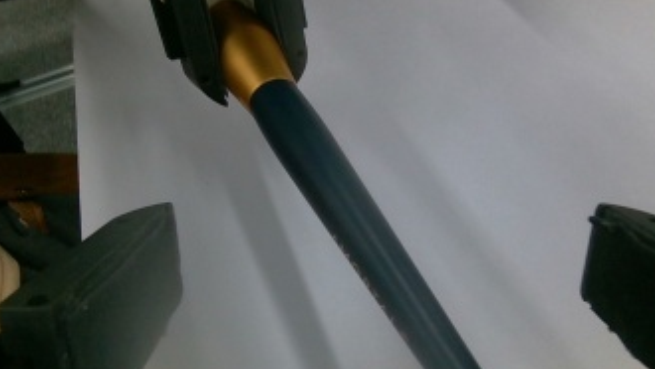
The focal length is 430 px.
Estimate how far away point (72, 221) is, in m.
0.31
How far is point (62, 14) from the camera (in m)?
1.39
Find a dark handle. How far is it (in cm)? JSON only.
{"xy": [300, 139], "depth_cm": 12.0}
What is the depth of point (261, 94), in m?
0.13
